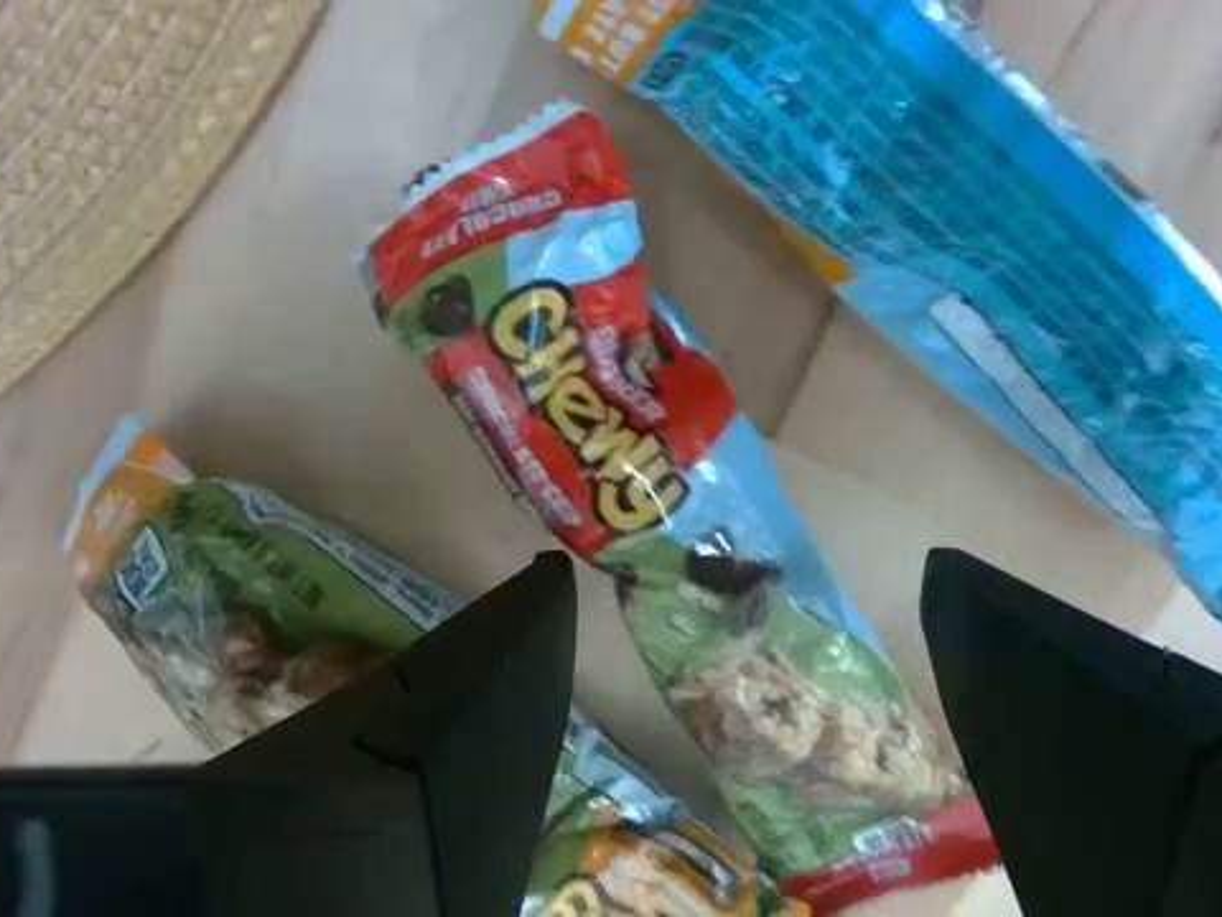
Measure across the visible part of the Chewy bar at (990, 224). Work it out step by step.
True size ≈ 3.3 cm
Endpoints: (888, 340), (1071, 134)
Size in the image = √((1071 − 888)² + (340 − 134)²) = 276 px
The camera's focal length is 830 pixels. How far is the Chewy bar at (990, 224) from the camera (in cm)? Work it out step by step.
Depth = focal length × true size ÷ size in the image = 830 × 3.3 ÷ 276 = 9.9 cm
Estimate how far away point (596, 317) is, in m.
0.099
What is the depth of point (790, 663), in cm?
11.5
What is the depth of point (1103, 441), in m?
0.106
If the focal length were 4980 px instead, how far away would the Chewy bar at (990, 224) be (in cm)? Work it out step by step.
Depth = focal length × true size ÷ size in the image = 4980 × 3.3 ÷ 276 = 59.5 cm
